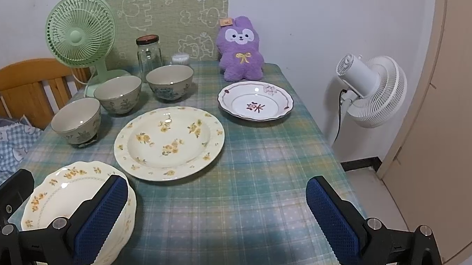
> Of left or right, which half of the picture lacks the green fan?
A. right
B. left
A
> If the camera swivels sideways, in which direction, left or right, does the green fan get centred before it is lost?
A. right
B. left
B
